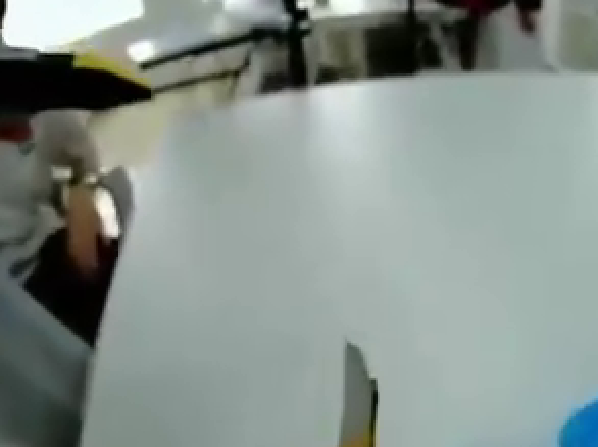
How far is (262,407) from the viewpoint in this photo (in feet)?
0.697

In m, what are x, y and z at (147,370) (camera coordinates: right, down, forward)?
(-0.094, 0.087, 0.243)

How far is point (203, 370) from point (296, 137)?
34.2cm

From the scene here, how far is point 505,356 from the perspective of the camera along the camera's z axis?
0.702 feet

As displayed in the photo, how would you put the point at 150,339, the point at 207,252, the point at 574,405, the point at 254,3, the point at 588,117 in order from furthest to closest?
the point at 254,3, the point at 588,117, the point at 207,252, the point at 150,339, the point at 574,405

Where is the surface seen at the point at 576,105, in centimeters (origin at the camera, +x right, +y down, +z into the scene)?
(41.7, -19.2, 54.8)

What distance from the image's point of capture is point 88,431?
0.681 ft

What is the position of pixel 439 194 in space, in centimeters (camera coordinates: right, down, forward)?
(12.3, -2.6, 36.5)

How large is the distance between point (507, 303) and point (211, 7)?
3867 millimetres

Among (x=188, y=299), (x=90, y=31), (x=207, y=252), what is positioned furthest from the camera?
(x=90, y=31)

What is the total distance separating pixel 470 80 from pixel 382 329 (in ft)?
1.898

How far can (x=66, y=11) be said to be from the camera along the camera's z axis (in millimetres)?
3132

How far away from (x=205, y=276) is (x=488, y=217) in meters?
0.228

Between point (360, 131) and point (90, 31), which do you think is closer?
point (360, 131)

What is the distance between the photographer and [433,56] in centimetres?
211.1

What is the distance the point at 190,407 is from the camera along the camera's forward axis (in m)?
0.218

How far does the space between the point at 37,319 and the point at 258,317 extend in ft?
0.467

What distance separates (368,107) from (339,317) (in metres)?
0.403

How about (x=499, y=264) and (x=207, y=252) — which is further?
(x=207, y=252)

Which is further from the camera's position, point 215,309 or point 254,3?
point 254,3

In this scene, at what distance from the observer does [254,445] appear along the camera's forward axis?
19.4cm

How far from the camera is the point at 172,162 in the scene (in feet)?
1.675

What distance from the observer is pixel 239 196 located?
40.8 centimetres
